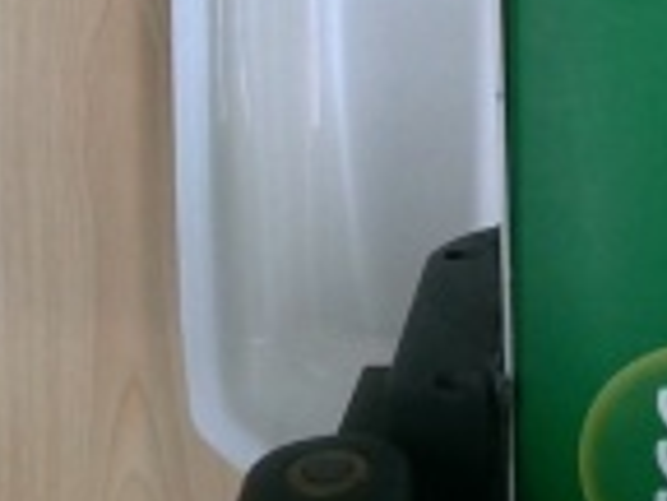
Between the spot at (11,141) and the tub at (201,53), which is at greater depth?
A: the spot at (11,141) B: the tub at (201,53)
A
Depth reading at the spot at (53,391)?
A: 71.4 cm B: 35.1 cm
B
Calculate the distance from the spot at (11,141) to the tub at (201,53).
A: 4.6 cm B: 15.2 cm C: 27.6 cm D: 8.4 cm
B
What distance is the spot at (280,303) from the camera at?
A: 34.2 cm B: 22.8 cm
A
What's the z-distance of the spot at (377,173) from the camera?
A: 15.7 cm B: 33.7 cm
B
How do the spot at (548,16) and the spot at (192,447) compare, which is closer to the camera?
A: the spot at (192,447) B: the spot at (548,16)
B
